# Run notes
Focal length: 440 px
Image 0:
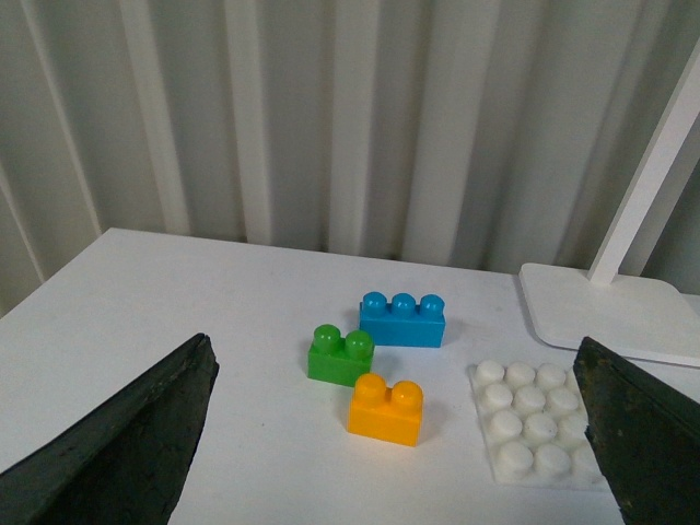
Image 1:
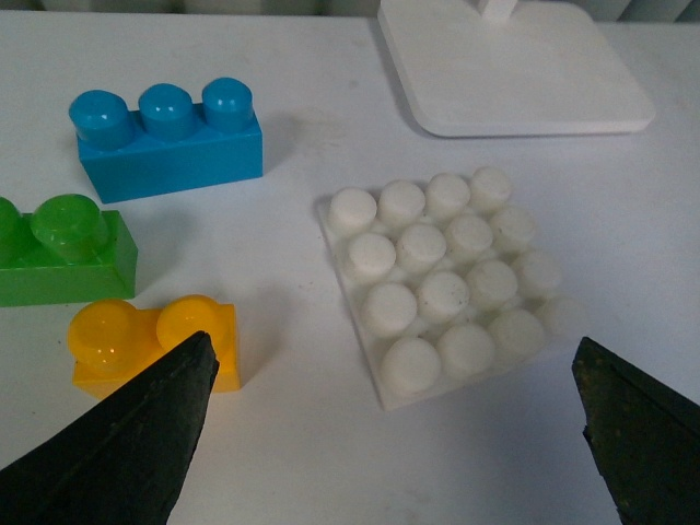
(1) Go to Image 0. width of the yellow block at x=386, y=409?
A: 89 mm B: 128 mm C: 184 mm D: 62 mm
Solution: D
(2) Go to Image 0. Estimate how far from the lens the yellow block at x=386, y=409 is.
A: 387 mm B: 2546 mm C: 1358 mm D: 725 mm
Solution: A
